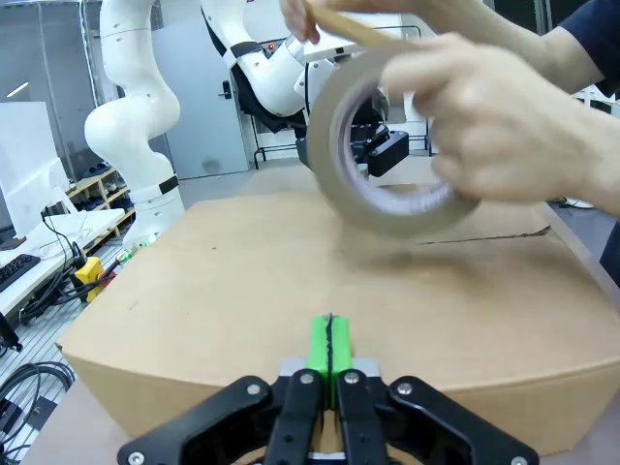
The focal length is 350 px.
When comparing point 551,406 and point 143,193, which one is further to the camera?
point 143,193

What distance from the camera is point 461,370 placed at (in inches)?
5.60

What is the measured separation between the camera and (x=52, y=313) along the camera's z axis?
646 mm

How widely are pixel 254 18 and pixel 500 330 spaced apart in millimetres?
4112

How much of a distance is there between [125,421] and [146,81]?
2.123 ft

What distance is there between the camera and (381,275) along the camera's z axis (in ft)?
0.71

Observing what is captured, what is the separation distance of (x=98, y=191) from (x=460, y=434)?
3383 millimetres

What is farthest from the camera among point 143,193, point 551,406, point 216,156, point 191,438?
point 216,156

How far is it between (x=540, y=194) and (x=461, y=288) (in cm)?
7.3

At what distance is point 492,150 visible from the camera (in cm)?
15.2

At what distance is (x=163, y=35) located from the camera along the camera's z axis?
3174 mm

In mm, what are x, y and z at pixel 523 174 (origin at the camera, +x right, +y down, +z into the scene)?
(109, -34, 153)

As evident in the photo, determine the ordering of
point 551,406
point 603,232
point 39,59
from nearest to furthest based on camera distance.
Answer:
point 551,406, point 603,232, point 39,59

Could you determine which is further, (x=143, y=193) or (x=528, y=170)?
(x=143, y=193)

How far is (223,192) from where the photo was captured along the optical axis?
3478mm

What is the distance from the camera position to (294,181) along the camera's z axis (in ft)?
2.38

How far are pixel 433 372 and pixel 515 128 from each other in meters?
0.12

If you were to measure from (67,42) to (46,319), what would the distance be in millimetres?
3171

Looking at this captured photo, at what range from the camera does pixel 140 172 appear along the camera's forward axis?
2.099ft

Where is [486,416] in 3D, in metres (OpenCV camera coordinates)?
(0.087, 0.087, 0.141)

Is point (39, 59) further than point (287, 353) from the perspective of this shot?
Yes

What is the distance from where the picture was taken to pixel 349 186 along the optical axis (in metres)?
0.20

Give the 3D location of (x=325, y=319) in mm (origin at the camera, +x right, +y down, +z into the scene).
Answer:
(6, 36, 156)
